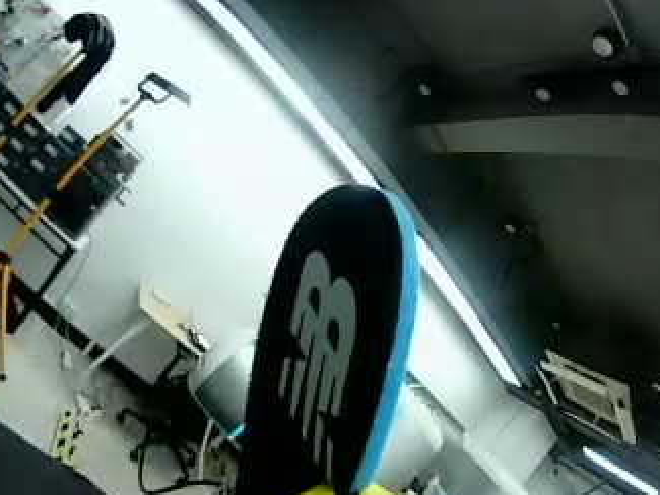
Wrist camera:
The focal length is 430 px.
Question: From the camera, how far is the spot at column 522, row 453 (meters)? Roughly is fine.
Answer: approximately 4.82 meters

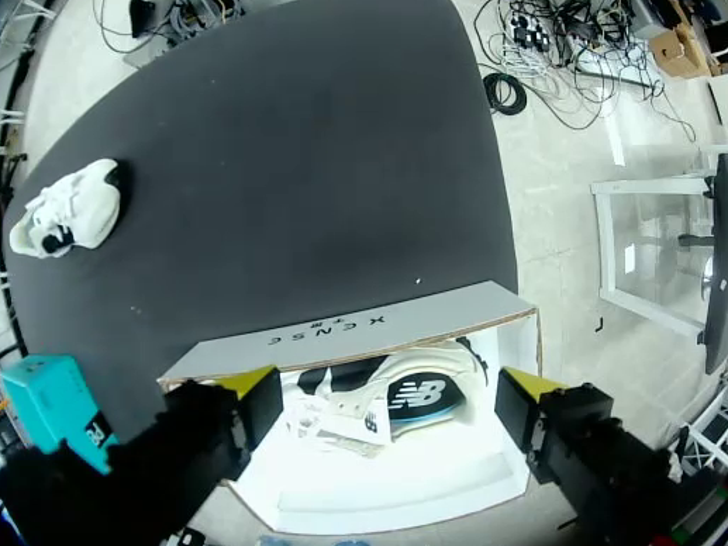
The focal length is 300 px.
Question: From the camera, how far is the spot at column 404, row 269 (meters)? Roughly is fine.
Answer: approximately 0.32 meters

